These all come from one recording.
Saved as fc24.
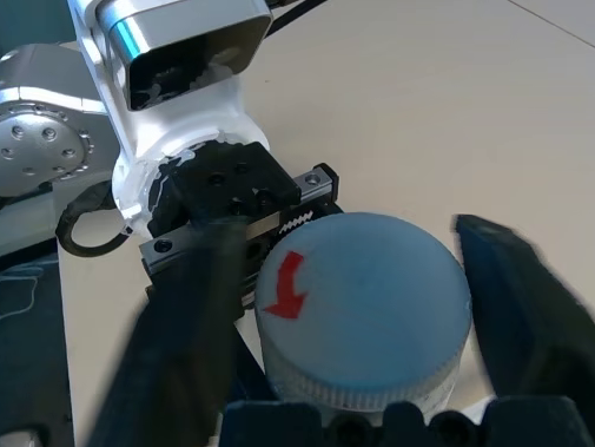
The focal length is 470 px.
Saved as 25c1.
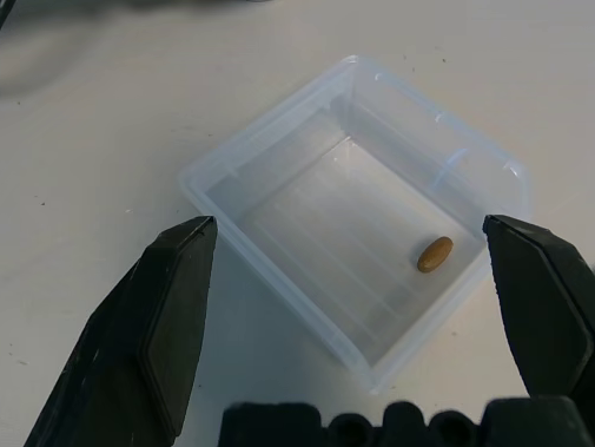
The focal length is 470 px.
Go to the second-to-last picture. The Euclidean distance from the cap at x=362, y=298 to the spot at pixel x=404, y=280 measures 1.1 cm.
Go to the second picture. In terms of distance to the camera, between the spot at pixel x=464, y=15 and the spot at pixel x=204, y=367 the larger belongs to the spot at pixel x=464, y=15.
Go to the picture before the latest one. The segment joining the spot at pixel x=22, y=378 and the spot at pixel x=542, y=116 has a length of 116.7 cm.
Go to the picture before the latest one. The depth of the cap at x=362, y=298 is 10.9 cm.
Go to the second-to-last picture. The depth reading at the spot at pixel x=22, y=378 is 108.0 cm.
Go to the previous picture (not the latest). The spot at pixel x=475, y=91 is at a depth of 49.9 cm.
